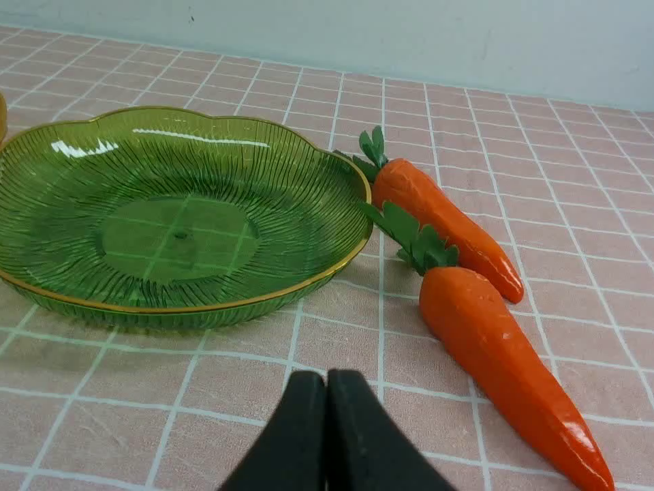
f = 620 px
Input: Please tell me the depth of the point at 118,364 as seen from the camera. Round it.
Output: 12 inches.
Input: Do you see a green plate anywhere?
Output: Yes.
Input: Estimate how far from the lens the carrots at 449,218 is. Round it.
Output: 16 inches.
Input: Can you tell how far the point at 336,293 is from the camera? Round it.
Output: 15 inches.
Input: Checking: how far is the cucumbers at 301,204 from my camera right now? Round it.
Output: Not in the image.
